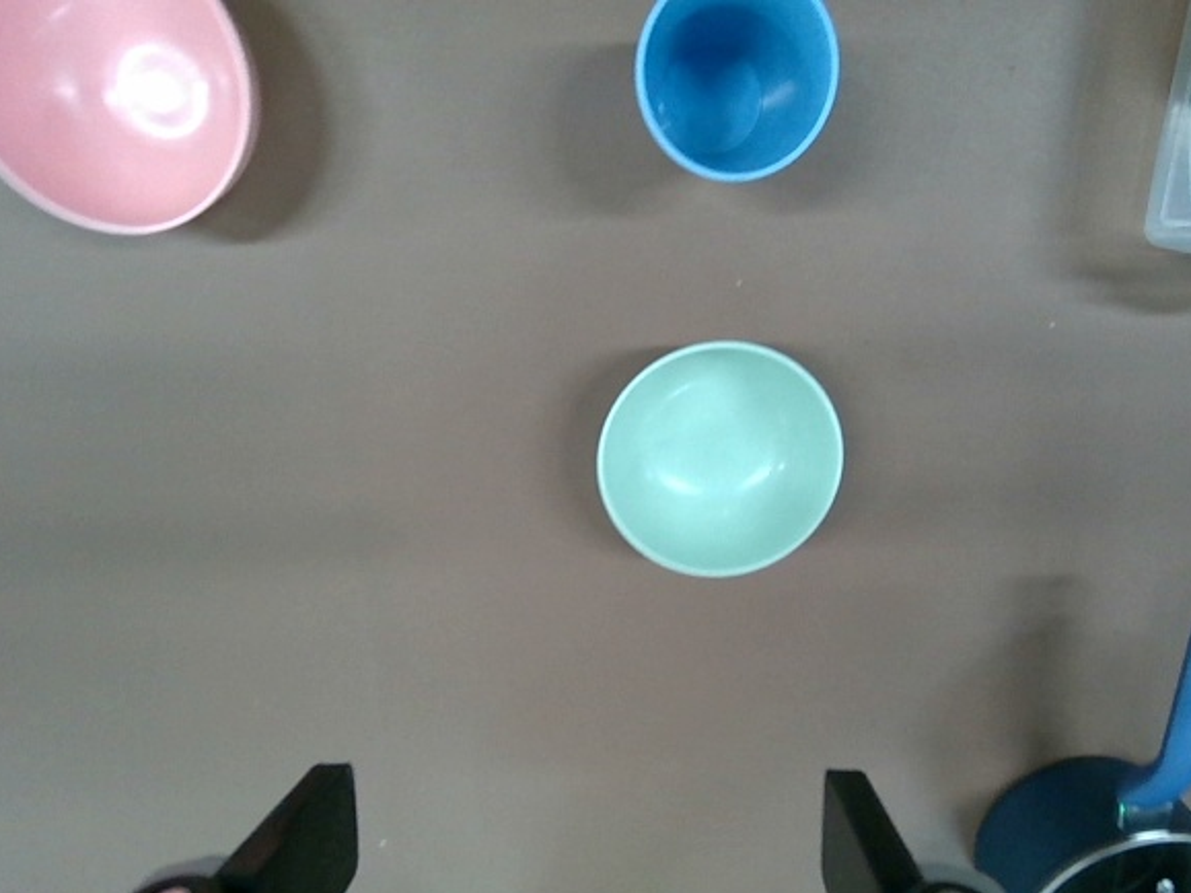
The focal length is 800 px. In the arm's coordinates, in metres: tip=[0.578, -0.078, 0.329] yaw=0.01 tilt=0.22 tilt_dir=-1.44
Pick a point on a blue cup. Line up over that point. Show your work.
Blue cup: pixel (737, 77)
Where the gripper would land: (608, 434)
Error right in the picture ≈ 0.072 m
Error up in the picture ≈ 0.181 m
Picture right, in the arm's axes = (cos(yaw), sin(yaw)) = (cos(0.01), sin(0.01)) = (1.000, 0.010)
Picture up, in the arm's axes = (-sin(yaw), cos(yaw)) = (-0.010, 1.000)
Move = error right · picture right + error up · picture up = 0.072 · (1.000, 0.010) + 0.181 · (-0.010, 1.000) = (0.070, 0.182) m
Goal = tip + move = (0.578, -0.078) + (0.070, 0.182) = (0.648, 0.104) m
Distance to move = √(0.070² + 0.182²) = 0.195 m
Lined up before moving (within 0.02 m)? 0.195 ≥ 0.02, so no
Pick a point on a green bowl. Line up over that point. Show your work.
Green bowl: pixel (718, 447)
Where the gripper would land: (608, 434)
Error right in the picture ≈ 0.067 m
Error up in the picture ≈ -0.022 m
Picture right, in the arm's axes = (cos(yaw), sin(yaw)) = (cos(0.01), sin(0.01)) = (1.000, 0.010)
Picture up, in the arm's axes = (-sin(yaw), cos(yaw)) = (-0.010, 1.000)
Move = error right · picture right + error up · picture up = 0.067 · (1.000, 0.010) + (-0.022) · (-0.010, 1.000) = (0.067, -0.021) m
Goal = tip + move = (0.578, -0.078) + (0.067, -0.021) = (0.645, -0.099) m
Distance to move = √(0.067² + (-0.021)²) = 0.070 m
Lined up before moving (within 0.02 m)? 0.070 ≥ 0.02, so no
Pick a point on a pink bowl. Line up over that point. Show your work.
Pink bowl: pixel (120, 101)
Where the gripper would land: (608, 434)
Error right in the picture ≈ -0.244 m
Error up in the picture ≈ 0.170 m
Picture right, in the arm's axes = (cos(yaw), sin(yaw)) = (cos(0.01), sin(0.01)) = (1.000, 0.010)
Picture up, in the arm's axes = (-sin(yaw), cos(yaw)) = (-0.010, 1.000)
Move = error right · picture right + error up · picture up = -0.244 · (1.000, 0.010) + 0.170 · (-0.010, 1.000) = (-0.246, 0.168) m
Goal = tip + move = (0.578, -0.078) + (-0.246, 0.168) = (0.332, 0.090) m
Distance to move = √((-0.246)² + 0.168²) = 0.298 m
Lined up before moving (within 0.02 m)? 0.298 ≥ 0.02, so no
